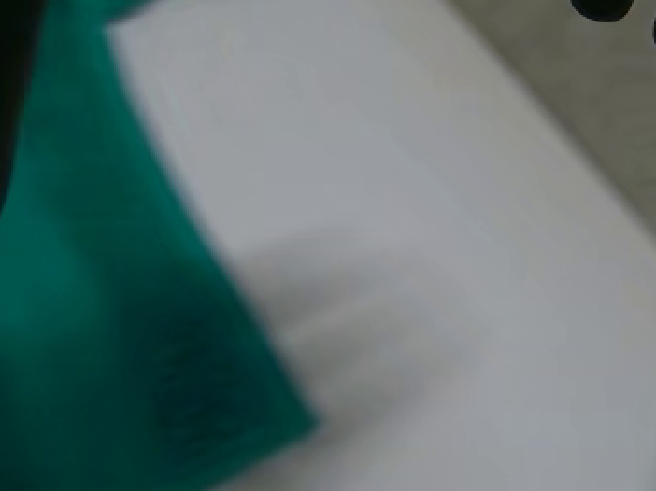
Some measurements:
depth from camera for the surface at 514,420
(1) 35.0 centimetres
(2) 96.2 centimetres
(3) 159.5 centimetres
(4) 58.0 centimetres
(1)
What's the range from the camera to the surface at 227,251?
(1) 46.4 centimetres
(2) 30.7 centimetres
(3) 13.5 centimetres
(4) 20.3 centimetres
(2)
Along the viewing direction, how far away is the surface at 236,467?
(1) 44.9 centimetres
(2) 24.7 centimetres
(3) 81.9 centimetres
(2)
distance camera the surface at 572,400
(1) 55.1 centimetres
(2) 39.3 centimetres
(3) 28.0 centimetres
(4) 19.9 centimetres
(2)
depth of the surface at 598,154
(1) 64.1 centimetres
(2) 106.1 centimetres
(1)
